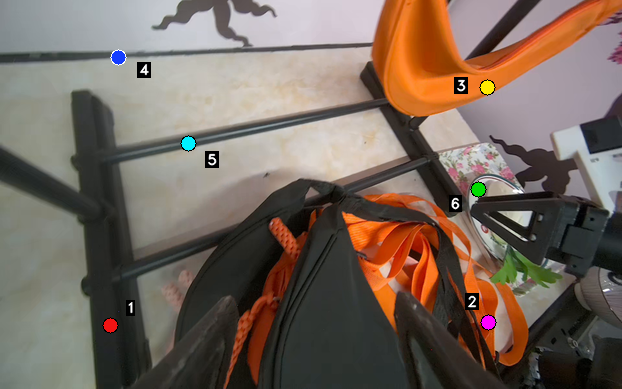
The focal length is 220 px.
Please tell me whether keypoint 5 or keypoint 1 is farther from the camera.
It's keypoint 5.
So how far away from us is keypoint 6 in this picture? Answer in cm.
Close to 48.7cm.
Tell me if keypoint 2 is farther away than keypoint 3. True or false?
True
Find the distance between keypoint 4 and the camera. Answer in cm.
It's roughly 40.5cm from the lens.
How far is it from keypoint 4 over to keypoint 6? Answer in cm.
Close to 77.4cm.
